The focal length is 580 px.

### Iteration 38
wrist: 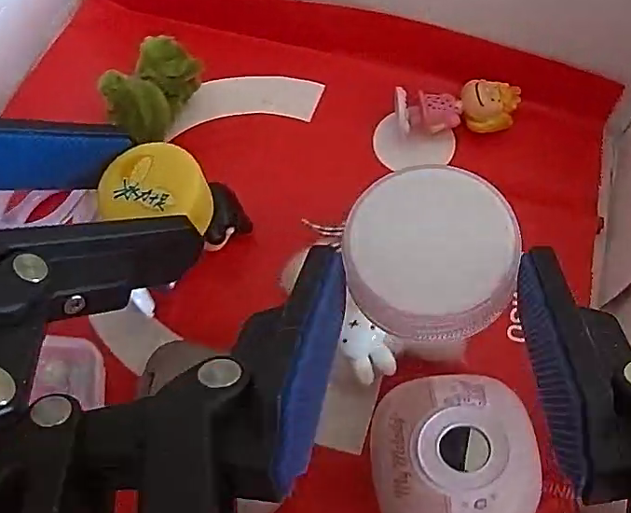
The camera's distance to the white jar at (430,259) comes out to 115 millimetres.
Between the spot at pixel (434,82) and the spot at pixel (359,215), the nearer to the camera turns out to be the spot at pixel (359,215).

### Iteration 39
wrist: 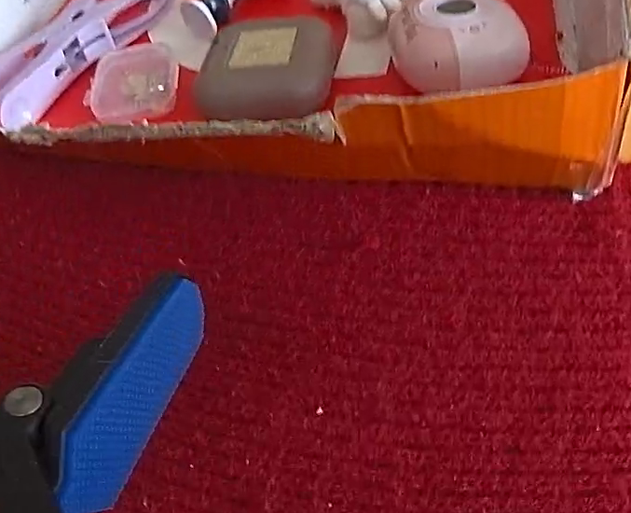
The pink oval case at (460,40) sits 160 millimetres from the camera.

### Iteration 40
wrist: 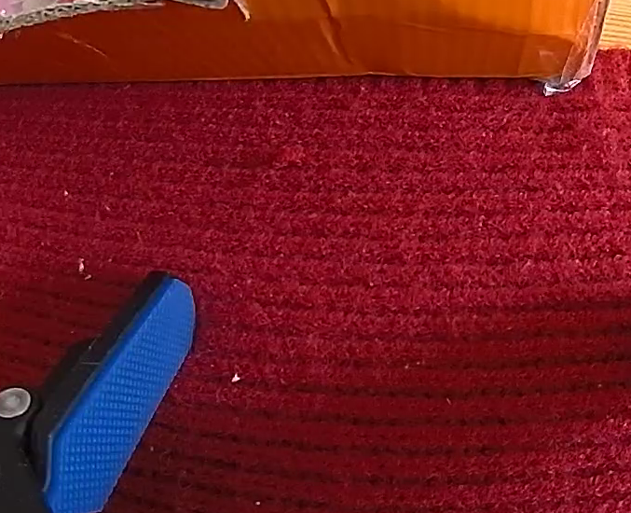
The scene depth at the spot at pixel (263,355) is 115 millimetres.
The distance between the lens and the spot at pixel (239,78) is 140 millimetres.
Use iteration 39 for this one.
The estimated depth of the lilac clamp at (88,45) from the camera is 228 millimetres.
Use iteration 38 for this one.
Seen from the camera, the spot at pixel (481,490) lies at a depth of 136 millimetres.
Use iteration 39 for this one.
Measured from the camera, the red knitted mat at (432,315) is 155 millimetres away.
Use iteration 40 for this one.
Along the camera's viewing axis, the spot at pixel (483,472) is 99 millimetres out.
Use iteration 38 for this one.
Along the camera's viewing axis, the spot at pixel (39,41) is 237 millimetres out.
